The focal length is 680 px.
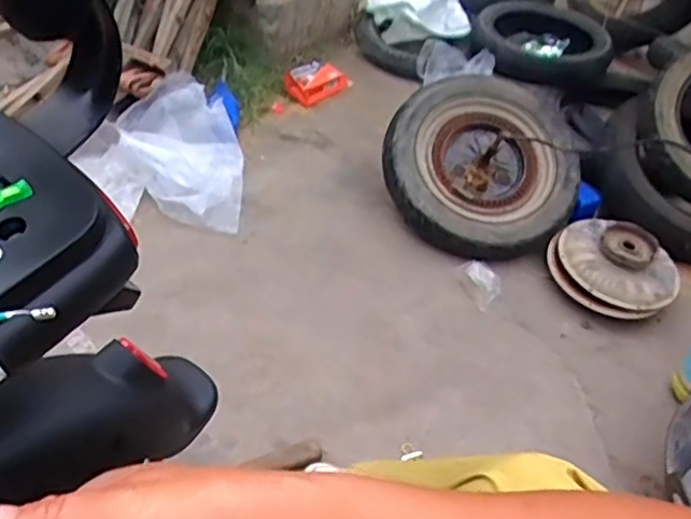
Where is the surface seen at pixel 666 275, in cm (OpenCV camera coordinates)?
(54.6, 2.7, 115.4)

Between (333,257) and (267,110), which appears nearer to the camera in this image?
(333,257)

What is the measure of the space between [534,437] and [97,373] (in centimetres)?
69.5

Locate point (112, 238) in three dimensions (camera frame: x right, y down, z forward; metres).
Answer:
(-0.117, -0.011, 0.341)

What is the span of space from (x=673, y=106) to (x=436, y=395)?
2.690 feet

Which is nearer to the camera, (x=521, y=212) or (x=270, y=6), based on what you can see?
(x=521, y=212)

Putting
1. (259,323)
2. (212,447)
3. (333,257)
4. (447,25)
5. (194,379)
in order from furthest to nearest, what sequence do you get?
1. (447,25)
2. (333,257)
3. (259,323)
4. (212,447)
5. (194,379)

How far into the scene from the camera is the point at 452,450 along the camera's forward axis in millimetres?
968

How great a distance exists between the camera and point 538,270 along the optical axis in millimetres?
1198

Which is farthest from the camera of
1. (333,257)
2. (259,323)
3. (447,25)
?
(447,25)

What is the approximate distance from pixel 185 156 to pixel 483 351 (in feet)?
2.133

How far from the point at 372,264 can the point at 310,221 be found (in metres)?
0.158

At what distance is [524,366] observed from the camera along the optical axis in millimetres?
1070

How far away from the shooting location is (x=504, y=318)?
1125 millimetres

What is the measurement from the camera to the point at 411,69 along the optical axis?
163.2 centimetres

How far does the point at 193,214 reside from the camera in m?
1.222

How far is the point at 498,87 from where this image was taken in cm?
128.6

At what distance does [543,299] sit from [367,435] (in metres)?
0.397

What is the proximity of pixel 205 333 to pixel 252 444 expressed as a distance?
0.688ft

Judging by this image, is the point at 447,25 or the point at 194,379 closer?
the point at 194,379

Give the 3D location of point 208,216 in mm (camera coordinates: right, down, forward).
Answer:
(-250, -77, 1236)

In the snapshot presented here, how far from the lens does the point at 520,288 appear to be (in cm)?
115.6

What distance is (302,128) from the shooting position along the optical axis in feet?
4.785
